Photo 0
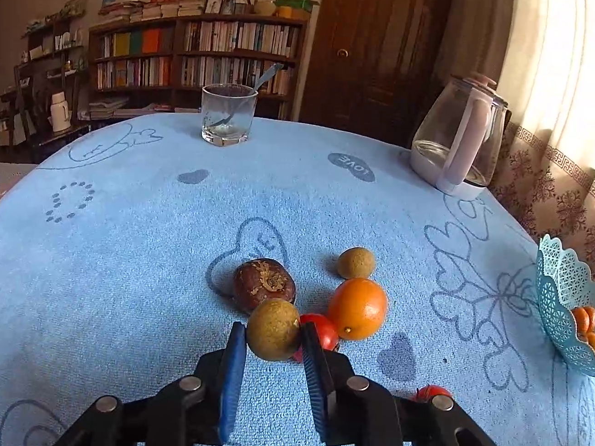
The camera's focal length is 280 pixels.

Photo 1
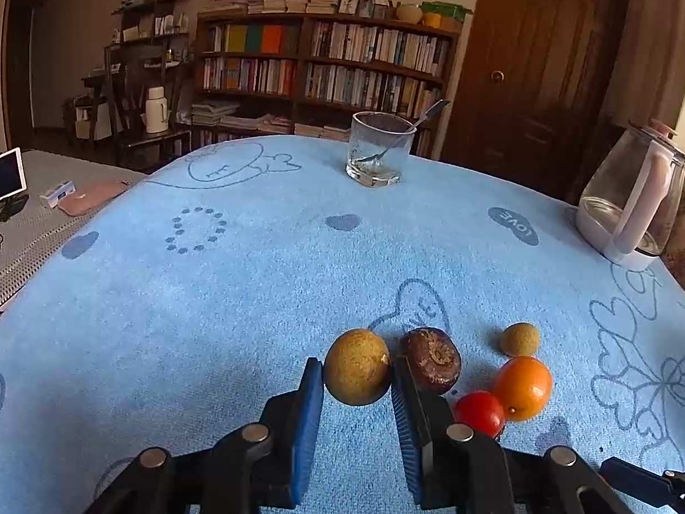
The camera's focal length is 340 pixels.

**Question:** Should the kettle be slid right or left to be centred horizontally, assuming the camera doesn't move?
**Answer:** left

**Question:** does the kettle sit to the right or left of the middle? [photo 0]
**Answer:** right

